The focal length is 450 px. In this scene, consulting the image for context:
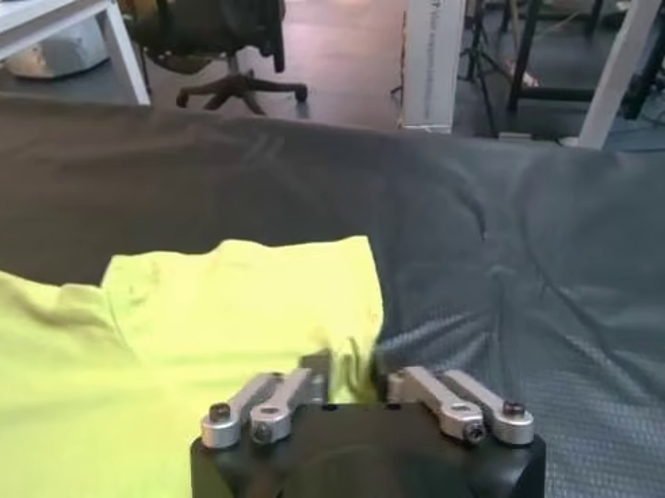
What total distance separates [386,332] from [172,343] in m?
0.117

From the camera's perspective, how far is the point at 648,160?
1.134 feet

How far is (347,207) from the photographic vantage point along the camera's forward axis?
12.70 inches

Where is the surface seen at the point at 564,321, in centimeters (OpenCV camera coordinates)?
(12.7, 4.0, 24.4)

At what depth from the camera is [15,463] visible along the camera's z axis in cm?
20.0

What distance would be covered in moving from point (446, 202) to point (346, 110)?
1.929 meters

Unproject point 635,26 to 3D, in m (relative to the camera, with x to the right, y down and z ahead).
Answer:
(0.691, -0.506, 1.017)

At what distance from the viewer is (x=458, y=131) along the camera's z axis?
1.879 m

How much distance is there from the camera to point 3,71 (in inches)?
99.26

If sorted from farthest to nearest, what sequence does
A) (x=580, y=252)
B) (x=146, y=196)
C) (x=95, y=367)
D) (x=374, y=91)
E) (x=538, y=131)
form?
(x=374, y=91), (x=538, y=131), (x=146, y=196), (x=580, y=252), (x=95, y=367)

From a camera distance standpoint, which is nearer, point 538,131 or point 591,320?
point 591,320

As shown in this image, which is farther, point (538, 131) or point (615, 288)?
point (538, 131)

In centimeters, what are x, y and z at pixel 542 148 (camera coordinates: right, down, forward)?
(17.1, -8.2, 36.3)

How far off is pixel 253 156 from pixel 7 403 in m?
0.242

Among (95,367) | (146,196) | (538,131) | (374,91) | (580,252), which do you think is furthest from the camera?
(374,91)

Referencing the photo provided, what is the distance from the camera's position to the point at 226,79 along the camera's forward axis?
2041mm

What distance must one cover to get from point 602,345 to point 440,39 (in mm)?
842

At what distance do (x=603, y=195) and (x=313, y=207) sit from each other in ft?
0.681

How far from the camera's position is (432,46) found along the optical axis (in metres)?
0.929

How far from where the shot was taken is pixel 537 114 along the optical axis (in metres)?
1.959

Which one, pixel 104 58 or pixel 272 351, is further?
pixel 104 58

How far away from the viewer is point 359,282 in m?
0.262

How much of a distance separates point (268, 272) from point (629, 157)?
0.295 m
